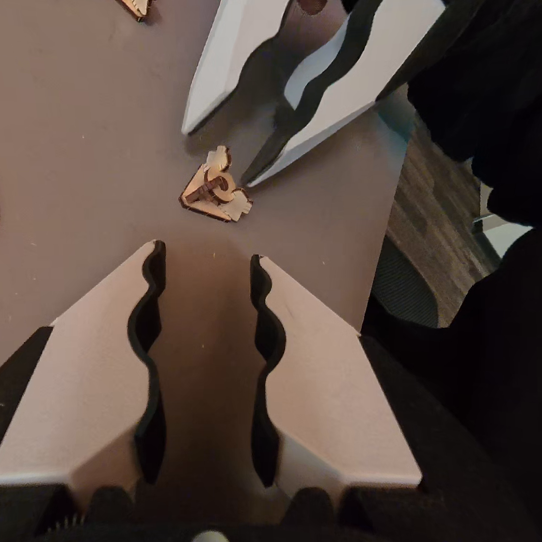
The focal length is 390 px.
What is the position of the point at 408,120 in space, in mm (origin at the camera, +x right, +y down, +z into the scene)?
(136, -153, 444)

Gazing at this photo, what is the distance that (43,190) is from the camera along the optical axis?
128 mm

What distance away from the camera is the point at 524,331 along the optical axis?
23.4 cm

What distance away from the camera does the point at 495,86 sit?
305mm

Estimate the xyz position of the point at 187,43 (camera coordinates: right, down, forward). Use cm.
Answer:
(-4.9, -12.2, 21.5)

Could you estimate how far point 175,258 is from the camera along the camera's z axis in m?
0.161

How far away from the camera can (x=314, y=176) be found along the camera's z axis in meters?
0.267

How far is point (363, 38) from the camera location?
0.167m

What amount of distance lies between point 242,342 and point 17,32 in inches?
5.99

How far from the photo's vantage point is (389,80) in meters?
0.176

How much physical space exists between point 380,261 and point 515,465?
0.244 m

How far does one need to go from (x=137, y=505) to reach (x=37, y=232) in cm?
9.6

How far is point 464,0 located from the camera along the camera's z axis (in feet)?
0.572

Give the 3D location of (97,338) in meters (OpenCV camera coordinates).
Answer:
(-0.041, 0.016, 0.086)

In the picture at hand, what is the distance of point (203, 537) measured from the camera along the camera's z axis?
0.163 feet
